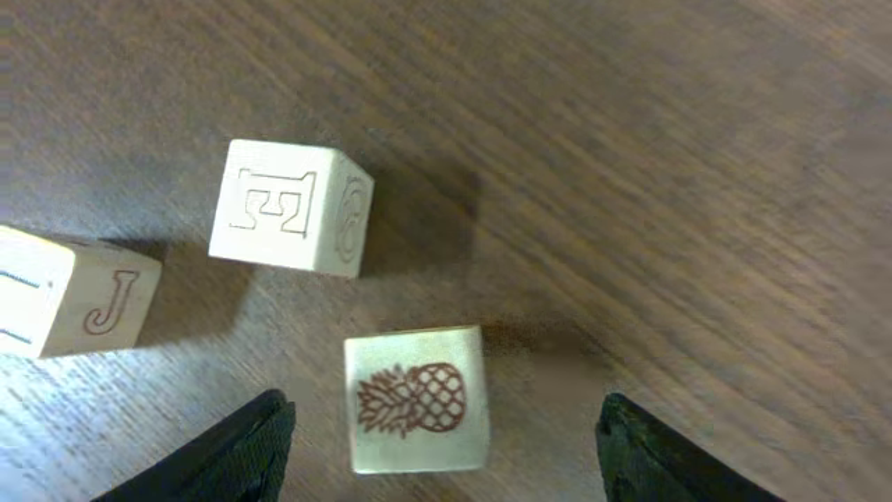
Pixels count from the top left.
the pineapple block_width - 32 mm
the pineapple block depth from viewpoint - 99 mm
